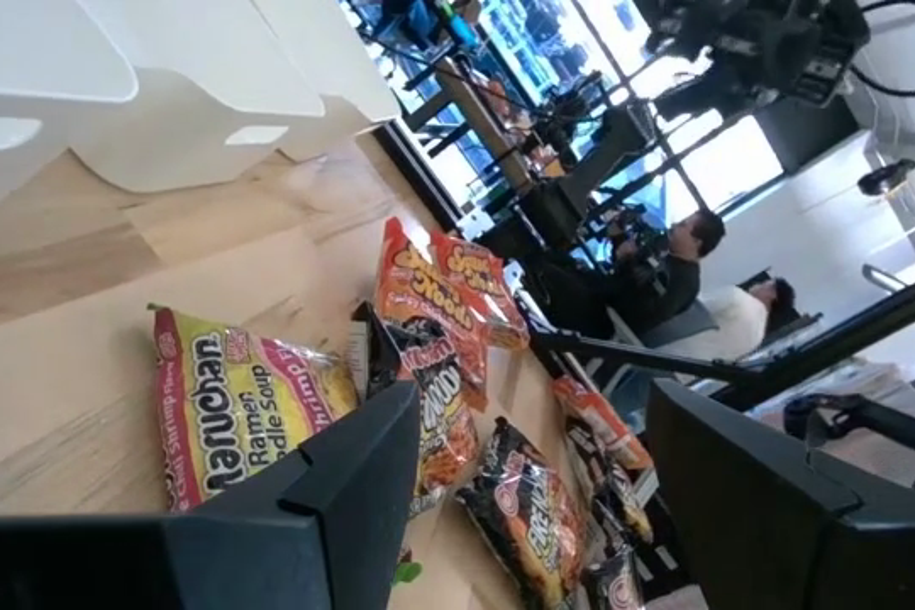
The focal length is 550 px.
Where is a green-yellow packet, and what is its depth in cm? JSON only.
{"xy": [241, 399], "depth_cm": 24.0}
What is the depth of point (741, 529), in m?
0.07
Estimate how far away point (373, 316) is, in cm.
30.9
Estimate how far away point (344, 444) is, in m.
0.08
